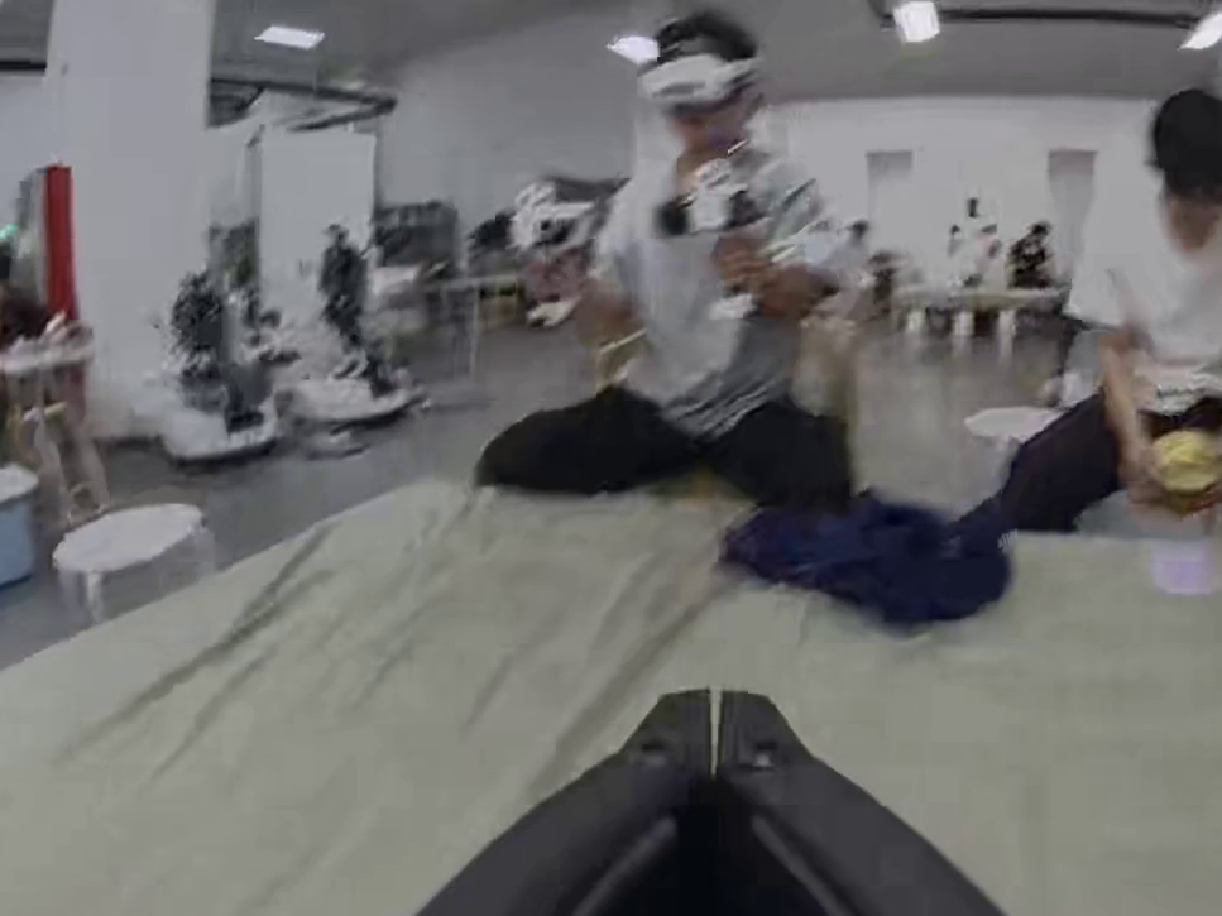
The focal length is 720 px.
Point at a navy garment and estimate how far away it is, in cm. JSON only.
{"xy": [907, 565], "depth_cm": 78.7}
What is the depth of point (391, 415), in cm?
400.2
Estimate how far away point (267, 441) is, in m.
3.144
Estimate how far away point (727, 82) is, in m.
1.235
